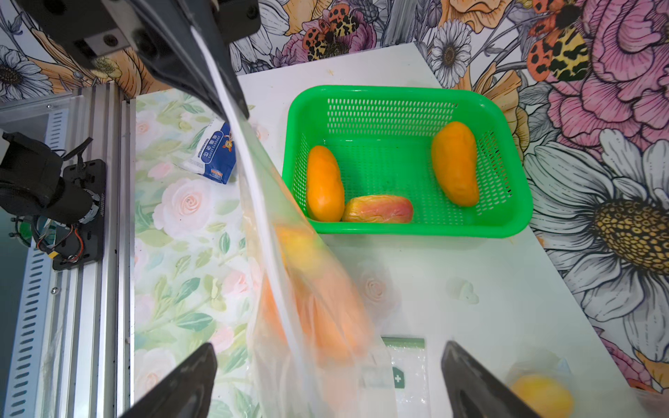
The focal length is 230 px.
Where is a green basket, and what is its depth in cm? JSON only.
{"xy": [377, 126], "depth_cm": 47.3}
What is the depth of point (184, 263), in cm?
39.2
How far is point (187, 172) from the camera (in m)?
0.46
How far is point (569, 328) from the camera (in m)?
0.38
